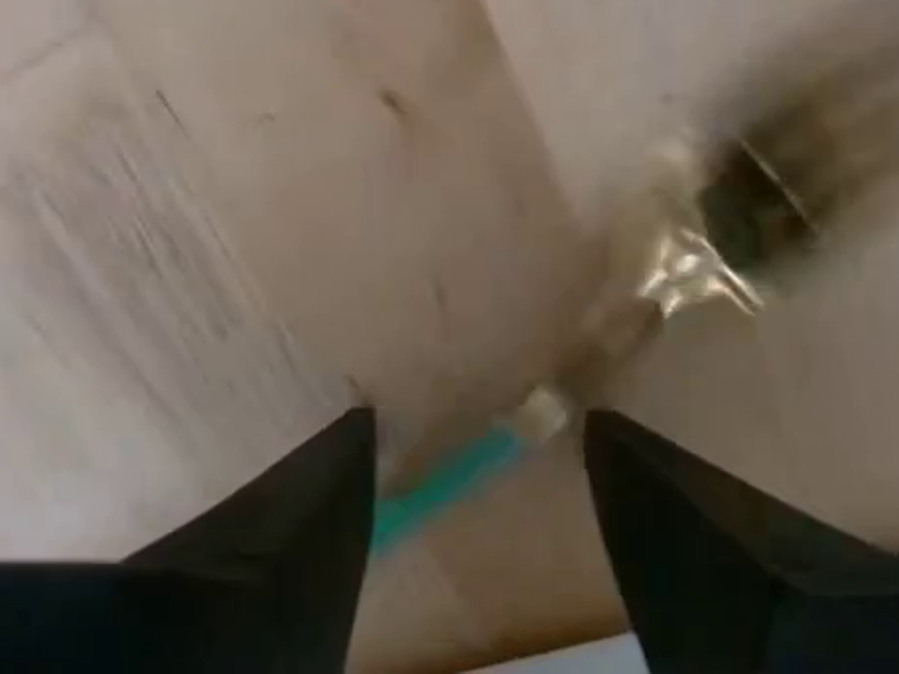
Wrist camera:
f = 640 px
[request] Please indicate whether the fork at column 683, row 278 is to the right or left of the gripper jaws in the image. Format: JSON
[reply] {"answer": "right"}
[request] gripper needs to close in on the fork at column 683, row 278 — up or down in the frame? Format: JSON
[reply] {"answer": "up"}
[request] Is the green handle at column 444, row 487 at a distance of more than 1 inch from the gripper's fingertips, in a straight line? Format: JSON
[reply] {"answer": false}
